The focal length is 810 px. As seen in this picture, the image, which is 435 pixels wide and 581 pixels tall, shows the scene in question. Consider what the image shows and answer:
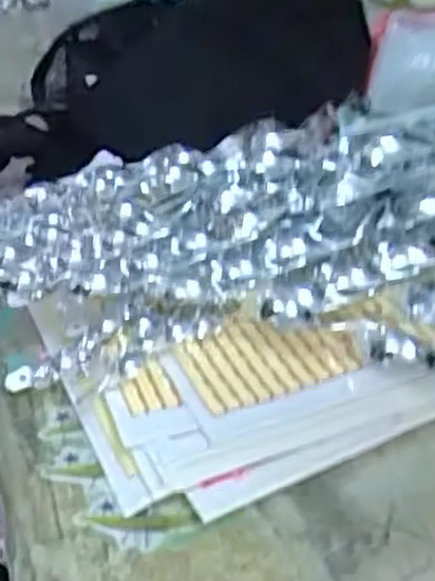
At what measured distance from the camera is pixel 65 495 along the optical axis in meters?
0.379

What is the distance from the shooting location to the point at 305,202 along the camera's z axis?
1.577 ft

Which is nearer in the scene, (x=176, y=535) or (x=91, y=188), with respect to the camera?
(x=176, y=535)

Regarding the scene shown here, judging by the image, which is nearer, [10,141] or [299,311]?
[299,311]

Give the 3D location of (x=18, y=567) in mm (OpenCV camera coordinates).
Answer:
(-89, 124, 350)

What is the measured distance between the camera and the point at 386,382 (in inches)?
16.77

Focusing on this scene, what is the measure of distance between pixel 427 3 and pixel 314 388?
341 mm

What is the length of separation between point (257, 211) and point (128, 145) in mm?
118

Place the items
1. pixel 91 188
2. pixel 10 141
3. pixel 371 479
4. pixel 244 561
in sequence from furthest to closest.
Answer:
pixel 10 141 > pixel 91 188 > pixel 371 479 > pixel 244 561

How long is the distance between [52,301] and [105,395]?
2.53 inches

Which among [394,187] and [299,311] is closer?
[299,311]

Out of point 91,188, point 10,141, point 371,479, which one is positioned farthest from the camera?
point 10,141

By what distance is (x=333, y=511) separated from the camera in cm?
38.1

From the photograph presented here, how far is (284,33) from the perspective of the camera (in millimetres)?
576

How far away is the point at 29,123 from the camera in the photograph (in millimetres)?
570

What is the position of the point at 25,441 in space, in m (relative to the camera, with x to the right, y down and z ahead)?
(-0.096, 0.076, 0.399)

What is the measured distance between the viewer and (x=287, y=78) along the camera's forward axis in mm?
570

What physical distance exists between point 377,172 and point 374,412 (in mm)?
151

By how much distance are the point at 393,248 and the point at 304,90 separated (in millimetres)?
159

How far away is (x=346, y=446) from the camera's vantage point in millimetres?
406

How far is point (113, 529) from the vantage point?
36.6 centimetres

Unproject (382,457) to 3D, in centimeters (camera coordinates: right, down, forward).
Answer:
(8.3, 8.4, 40.5)

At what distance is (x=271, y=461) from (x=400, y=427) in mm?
74
